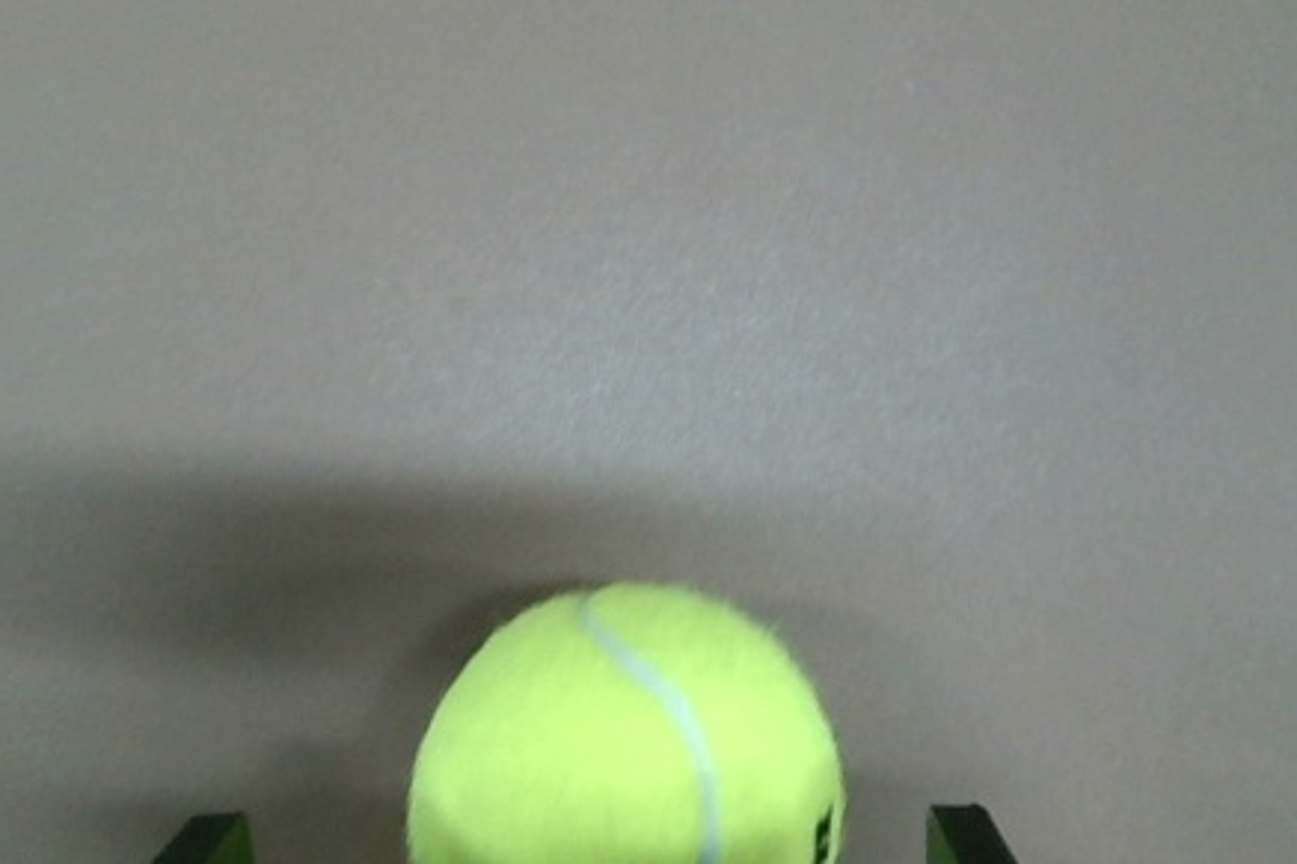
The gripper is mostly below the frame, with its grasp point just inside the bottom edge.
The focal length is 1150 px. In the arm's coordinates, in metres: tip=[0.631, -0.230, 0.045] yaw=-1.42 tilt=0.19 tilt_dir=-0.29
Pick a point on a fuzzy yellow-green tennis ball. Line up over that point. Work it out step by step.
Fuzzy yellow-green tennis ball: at (624, 806)
Where the gripper would land: (592, 847)
Error right in the image ≈ 0.004 m
Error up in the image ≈ 0.008 m
Image right, in the arm's axes = (cos(yaw), sin(yaw)) = (cos(-1.42), sin(-1.42)) = (0.150, -0.989)
Image up, in the arm's axes = (-sin(yaw), cos(yaw)) = (0.989, 0.150)
Move = error right × image right + error up × image up = 0.004 × (0.150, -0.989) + 0.008 × (0.989, 0.150) = (0.009, -0.003) m
Target = tip + move = (0.631, -0.230) + (0.009, -0.003) = (0.640, -0.233) m
Distance to move = √(0.009² + (-0.003)²) = 0.009 m
Lined up to begin with (within 0.02 m)? 0.009 < 0.02, so yes
